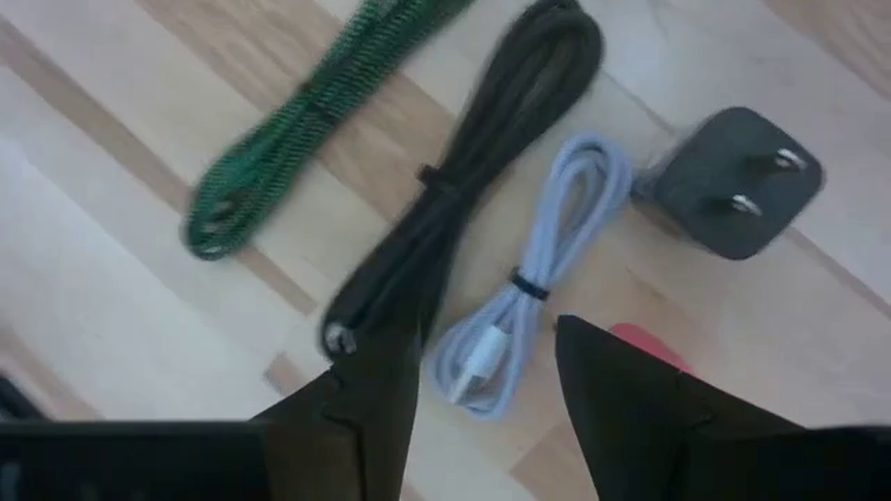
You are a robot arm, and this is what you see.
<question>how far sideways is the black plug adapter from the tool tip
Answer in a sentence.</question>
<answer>Compared with the fingertips, the black plug adapter sits off to the side by 6.2 cm to the right.</answer>
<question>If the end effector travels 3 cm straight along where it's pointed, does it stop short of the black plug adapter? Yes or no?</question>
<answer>No.</answer>
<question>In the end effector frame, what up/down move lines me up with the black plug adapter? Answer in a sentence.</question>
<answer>To line the gripper up with the black plug adapter in its own frame, it must move 3.1 cm up.</answer>
